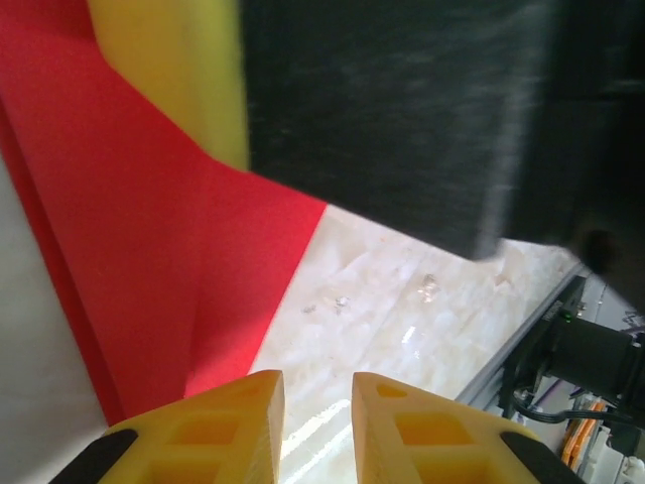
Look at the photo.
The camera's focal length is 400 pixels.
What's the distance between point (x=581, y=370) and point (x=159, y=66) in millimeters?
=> about 415 mm
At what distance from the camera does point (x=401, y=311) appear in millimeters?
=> about 178 mm
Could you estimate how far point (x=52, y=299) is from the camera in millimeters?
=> about 77 mm
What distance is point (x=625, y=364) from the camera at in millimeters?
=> about 321 mm
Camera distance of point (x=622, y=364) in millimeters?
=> about 323 mm
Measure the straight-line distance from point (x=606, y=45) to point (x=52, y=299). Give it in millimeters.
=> about 94 mm
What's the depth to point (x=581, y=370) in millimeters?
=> about 347 mm
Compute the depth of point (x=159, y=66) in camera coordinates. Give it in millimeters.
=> about 46 mm
